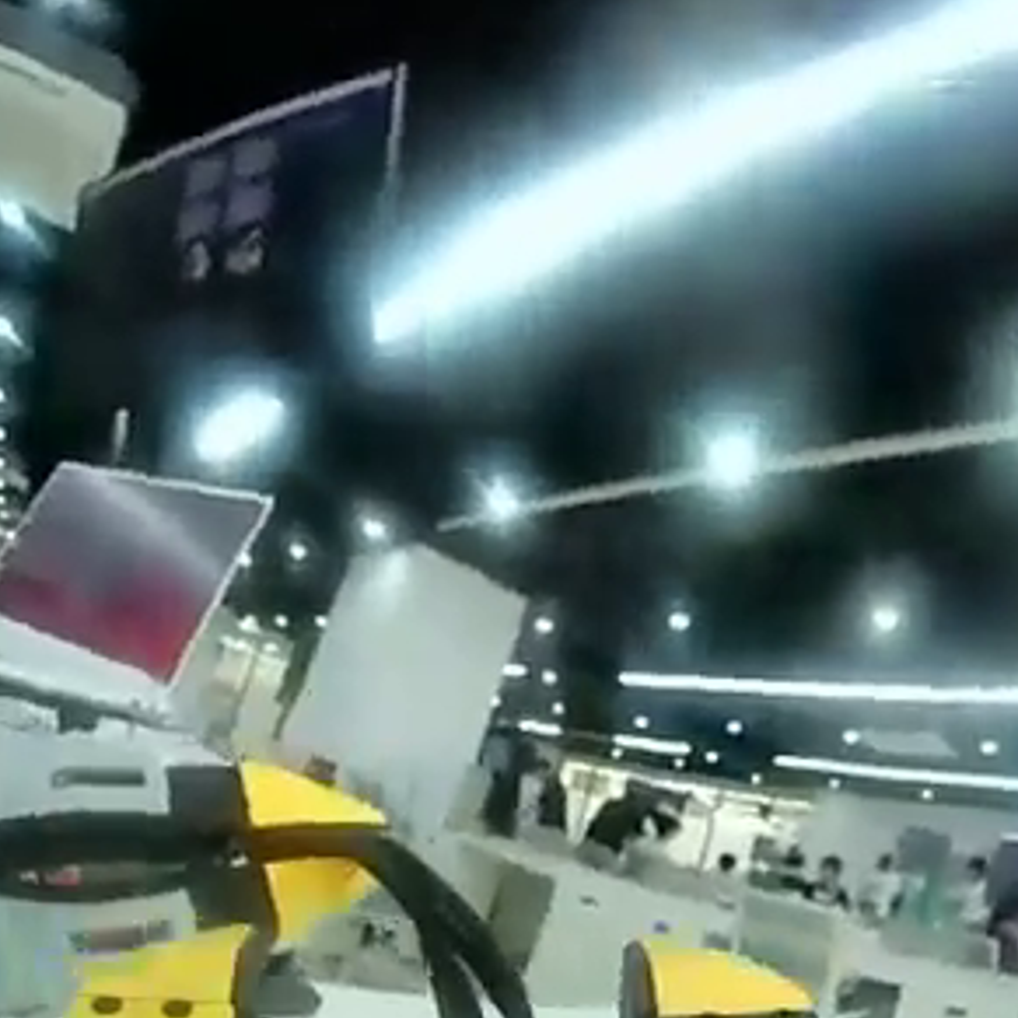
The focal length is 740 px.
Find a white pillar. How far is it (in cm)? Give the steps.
Position in the image: (414, 645)
Edges: (364, 775), (454, 562)
Span in the image = sqrt((454 - 364)**2 + (775 - 562)**2) = 231 px
Actual span ~ 154.3 cm
Distance from the camera = focal length * actual span / span in the image = 740 * 154.3 / 231 = 494.3 cm
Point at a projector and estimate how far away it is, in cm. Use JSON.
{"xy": [26, 110], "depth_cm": 182.6}
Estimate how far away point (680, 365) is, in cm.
305.3
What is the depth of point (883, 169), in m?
1.781
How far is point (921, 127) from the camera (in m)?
1.569
